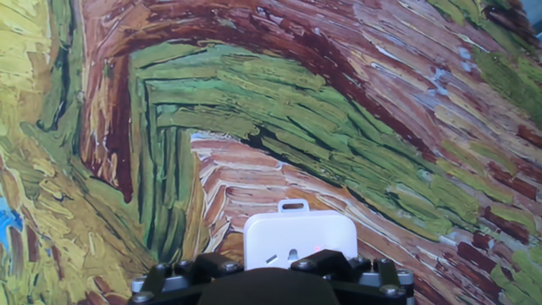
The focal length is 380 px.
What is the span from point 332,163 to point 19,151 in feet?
0.683

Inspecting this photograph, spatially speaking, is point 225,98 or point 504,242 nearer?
point 225,98

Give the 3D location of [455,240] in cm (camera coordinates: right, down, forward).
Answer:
(13.7, 6.8, 29.0)

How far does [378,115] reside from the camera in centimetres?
28.3

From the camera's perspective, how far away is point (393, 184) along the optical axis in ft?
0.929

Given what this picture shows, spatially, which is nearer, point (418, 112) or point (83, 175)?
point (83, 175)

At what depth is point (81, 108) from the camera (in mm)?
253

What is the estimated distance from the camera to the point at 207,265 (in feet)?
0.456

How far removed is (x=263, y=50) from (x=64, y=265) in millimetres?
195

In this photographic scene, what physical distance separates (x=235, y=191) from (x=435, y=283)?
16.5cm

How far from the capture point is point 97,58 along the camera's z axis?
255mm

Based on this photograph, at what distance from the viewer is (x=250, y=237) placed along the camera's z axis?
0.785ft

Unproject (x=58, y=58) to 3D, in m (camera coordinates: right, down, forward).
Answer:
(-0.140, -0.059, 0.251)

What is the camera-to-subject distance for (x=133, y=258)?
0.837ft

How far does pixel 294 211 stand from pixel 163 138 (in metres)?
0.103

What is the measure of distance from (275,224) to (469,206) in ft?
0.512

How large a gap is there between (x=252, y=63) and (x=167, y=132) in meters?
0.077

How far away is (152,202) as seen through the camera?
0.845 ft

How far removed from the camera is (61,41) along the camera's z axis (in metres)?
0.251

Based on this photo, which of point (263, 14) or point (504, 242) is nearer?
point (263, 14)

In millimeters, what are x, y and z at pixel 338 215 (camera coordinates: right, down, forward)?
(42, 43, 248)
